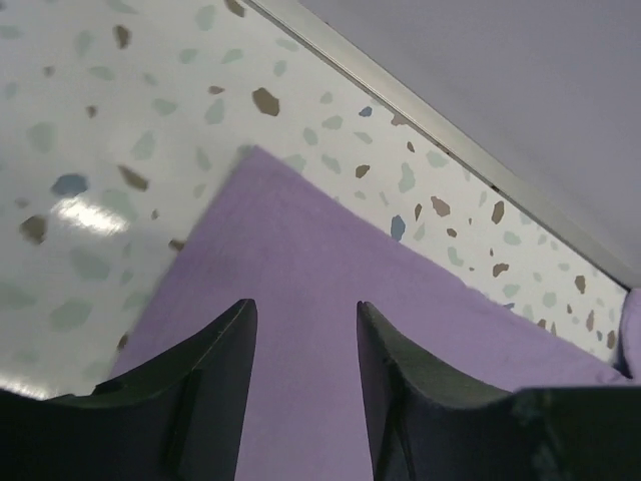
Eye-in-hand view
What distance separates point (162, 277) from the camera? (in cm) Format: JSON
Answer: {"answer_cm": 21.6}
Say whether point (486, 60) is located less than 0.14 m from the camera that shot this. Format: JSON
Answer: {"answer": false}
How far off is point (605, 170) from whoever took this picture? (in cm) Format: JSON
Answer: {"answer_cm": 29.1}
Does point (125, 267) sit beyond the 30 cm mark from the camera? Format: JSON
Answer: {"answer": false}
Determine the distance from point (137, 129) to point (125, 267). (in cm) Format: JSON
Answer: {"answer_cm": 7.4}
